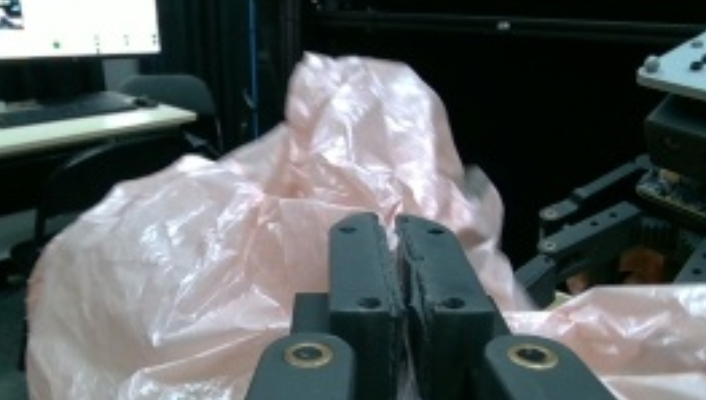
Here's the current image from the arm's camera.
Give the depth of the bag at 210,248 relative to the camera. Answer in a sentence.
I'd estimate 14.7 cm.
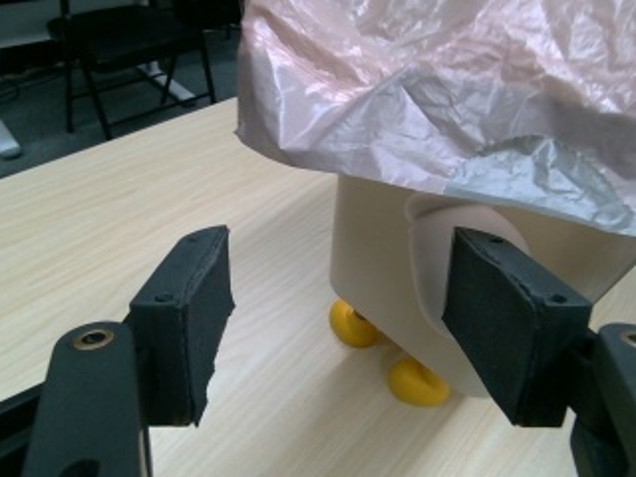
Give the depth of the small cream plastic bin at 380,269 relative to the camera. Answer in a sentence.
I'd estimate 25.4 cm.
